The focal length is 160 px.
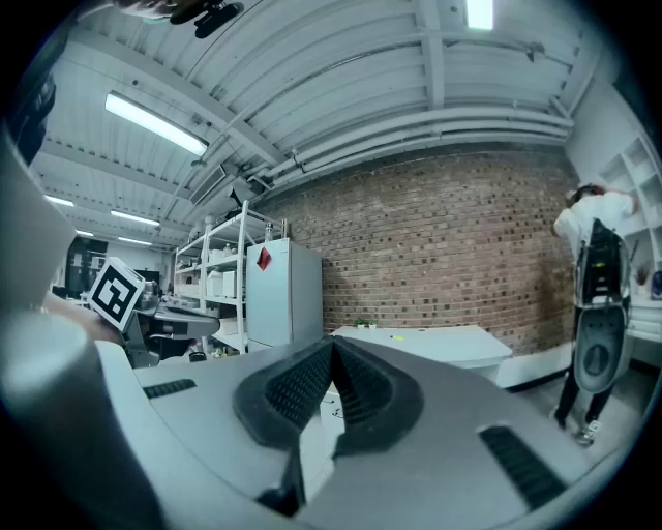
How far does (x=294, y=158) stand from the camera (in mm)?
1479

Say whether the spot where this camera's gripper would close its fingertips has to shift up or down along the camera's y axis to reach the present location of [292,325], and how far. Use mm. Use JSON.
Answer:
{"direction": "down", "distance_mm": 403}

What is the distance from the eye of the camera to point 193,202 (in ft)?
6.805

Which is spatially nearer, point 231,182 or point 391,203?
point 391,203

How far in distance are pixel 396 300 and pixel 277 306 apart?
0.992 meters

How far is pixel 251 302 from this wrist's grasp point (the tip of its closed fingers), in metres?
1.342

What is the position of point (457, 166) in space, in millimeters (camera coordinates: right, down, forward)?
(1230, -954, 1149)

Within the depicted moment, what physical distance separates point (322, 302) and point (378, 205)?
3.769 ft

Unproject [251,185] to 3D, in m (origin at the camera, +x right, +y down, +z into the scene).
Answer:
(-1.126, -1.077, 1.915)

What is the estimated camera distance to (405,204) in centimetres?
135.4

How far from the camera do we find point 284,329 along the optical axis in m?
1.047

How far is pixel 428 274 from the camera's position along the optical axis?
121.4 cm

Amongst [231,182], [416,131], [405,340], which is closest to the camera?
[405,340]

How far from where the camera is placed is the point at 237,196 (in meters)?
2.038

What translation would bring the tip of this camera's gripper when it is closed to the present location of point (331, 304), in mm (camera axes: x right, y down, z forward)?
(-5, 376, 1465)

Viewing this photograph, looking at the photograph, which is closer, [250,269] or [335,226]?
[250,269]

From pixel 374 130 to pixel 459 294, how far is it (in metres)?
1.612

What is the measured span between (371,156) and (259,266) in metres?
1.620

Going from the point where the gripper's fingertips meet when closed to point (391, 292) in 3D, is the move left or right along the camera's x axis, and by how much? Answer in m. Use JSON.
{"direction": "right", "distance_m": 0.531}

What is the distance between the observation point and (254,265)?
1.253 m

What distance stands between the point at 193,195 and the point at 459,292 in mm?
3753

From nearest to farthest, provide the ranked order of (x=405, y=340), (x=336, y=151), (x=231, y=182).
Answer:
(x=405, y=340)
(x=336, y=151)
(x=231, y=182)

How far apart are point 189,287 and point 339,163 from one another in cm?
271.2

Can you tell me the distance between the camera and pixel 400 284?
51.53 inches

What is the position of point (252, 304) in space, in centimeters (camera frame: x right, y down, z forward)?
(-67.3, 35.4, 121.7)

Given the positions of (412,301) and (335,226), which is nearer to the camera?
(412,301)

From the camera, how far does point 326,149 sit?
1364 millimetres
